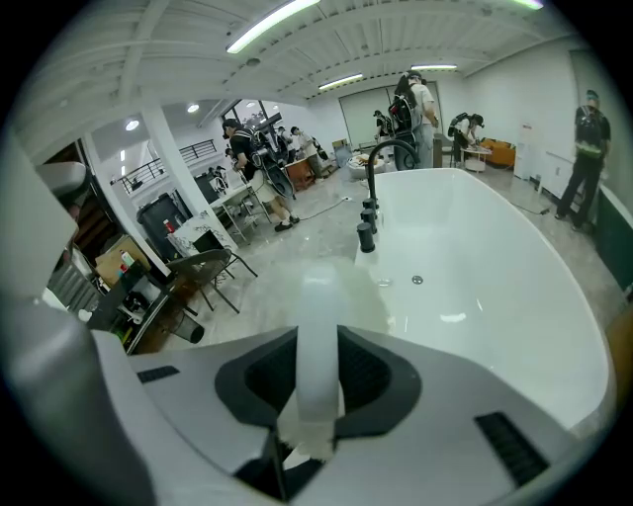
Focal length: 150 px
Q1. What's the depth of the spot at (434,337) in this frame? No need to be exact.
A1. 53 cm

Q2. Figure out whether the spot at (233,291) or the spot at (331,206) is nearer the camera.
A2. The spot at (233,291)

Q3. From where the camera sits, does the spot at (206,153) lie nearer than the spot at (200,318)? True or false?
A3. False

